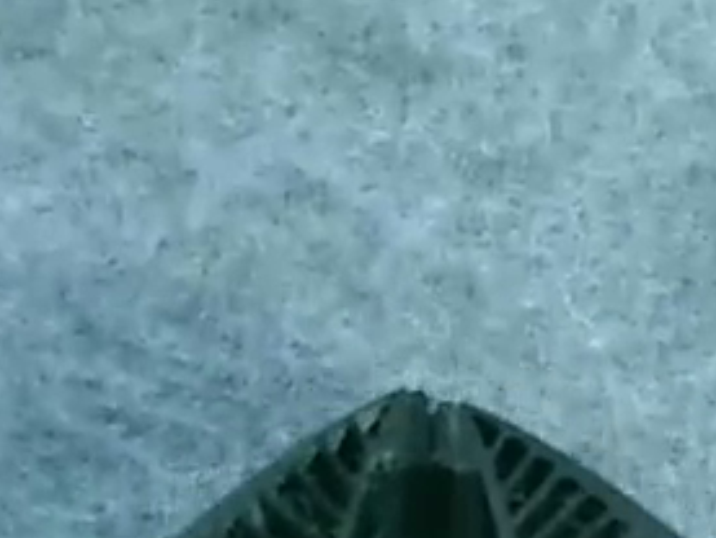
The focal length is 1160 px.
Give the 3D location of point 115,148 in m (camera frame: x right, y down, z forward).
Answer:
(-0.038, -0.019, 0.190)

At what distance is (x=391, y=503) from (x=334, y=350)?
0.07m

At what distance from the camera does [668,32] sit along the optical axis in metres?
0.20

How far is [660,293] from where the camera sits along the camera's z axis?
18.7 cm

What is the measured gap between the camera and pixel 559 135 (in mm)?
192

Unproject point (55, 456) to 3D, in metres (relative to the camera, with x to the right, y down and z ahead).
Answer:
(-0.043, 0.027, 0.180)

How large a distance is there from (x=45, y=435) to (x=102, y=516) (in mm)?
14

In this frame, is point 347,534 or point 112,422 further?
point 112,422

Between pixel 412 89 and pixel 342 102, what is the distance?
0.039 ft

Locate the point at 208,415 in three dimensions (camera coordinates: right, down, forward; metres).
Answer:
(-0.022, 0.022, 0.182)

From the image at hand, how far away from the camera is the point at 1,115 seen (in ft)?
0.63

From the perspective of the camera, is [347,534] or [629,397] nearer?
[347,534]

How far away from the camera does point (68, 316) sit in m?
0.18

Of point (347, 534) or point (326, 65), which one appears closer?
point (347, 534)

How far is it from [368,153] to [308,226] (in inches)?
0.61

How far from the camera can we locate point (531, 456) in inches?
4.55

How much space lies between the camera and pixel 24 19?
194 millimetres

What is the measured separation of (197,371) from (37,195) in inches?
1.46

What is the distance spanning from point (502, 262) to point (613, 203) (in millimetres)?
22

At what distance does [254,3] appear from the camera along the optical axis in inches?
7.72

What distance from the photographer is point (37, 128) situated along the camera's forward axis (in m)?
0.19
